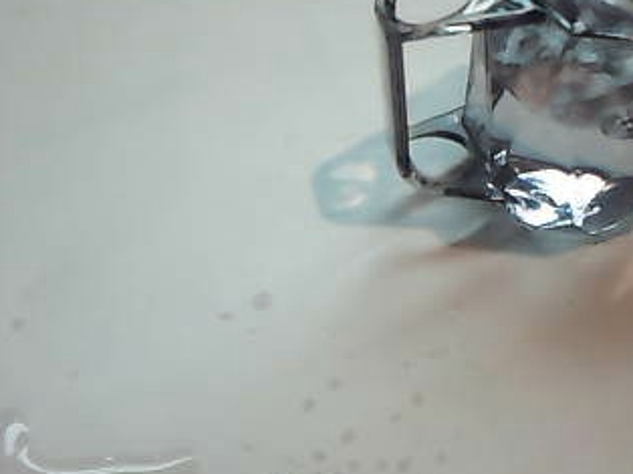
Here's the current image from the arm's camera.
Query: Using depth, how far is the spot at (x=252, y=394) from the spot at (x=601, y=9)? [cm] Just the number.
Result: 15.7
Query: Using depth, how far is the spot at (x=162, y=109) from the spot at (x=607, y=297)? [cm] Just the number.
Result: 16.9
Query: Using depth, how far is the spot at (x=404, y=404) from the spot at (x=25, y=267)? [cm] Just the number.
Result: 12.9
